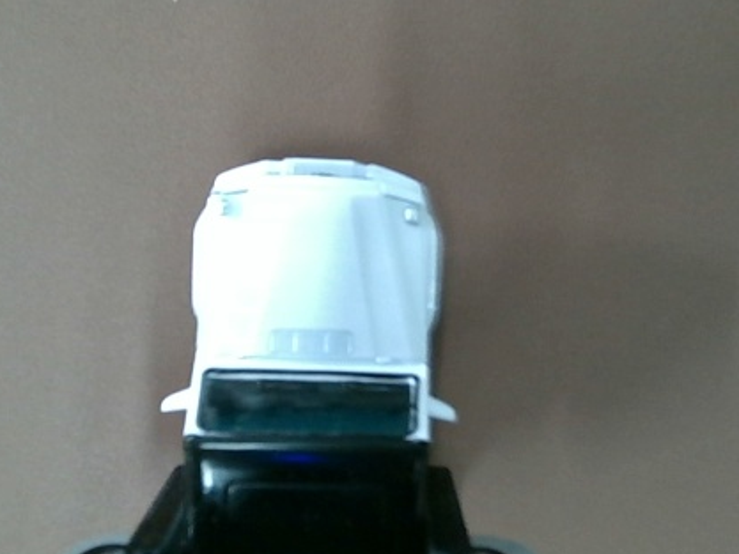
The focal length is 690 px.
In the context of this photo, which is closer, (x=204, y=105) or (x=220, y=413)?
(x=220, y=413)

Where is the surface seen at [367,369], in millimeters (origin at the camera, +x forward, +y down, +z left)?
(136, 18, 0)

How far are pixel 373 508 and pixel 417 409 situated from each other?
0.066 feet

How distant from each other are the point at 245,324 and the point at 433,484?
5.2 centimetres

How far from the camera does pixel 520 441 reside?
17.3cm

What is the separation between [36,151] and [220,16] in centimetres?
5.5

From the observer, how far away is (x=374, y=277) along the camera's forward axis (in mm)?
140

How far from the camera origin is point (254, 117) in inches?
6.48

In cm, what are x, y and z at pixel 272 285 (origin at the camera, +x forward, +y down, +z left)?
(13.8, 0.2, 2.0)

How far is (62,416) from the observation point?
0.17 metres

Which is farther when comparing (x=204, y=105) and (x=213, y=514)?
(x=204, y=105)

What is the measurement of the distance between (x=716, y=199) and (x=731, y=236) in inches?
0.39

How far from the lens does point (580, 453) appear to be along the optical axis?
17.4 cm

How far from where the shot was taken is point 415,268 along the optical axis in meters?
0.14

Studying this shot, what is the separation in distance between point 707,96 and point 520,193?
0.171 ft

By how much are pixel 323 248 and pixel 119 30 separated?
0.255 feet

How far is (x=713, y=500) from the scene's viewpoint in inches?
6.94

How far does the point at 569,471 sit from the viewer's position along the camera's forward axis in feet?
0.57

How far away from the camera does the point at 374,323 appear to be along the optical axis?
0.456ft

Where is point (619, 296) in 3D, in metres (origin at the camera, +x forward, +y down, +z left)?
(0.171, 0.005, -0.062)
